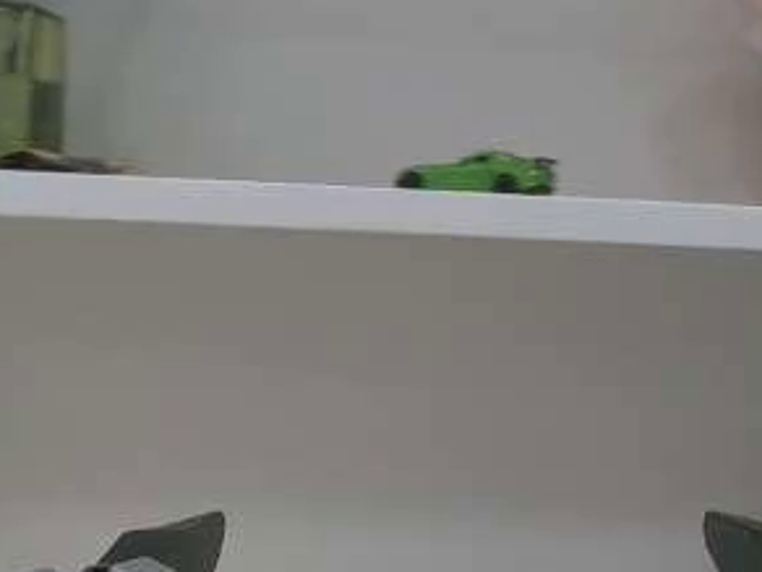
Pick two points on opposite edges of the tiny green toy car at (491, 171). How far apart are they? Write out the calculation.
True size: about 7.3 cm
Edge pixels: (411, 168), (554, 175)
Size in the image = sqrt((554 - 411)^2 + (175 - 168)^2) = 143 px
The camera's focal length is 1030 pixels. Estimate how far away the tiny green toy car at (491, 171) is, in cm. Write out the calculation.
Depth = focal length * true size / size in the image = 1030 * 7.3 / 143 = 52.6 cm
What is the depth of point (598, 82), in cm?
66.2
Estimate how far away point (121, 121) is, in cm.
64.7
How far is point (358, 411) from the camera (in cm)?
66.9
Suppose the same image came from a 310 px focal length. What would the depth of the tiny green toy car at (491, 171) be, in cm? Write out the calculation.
Depth = focal length * true size / size in the image = 310 * 7.3 / 143 = 15.8 cm
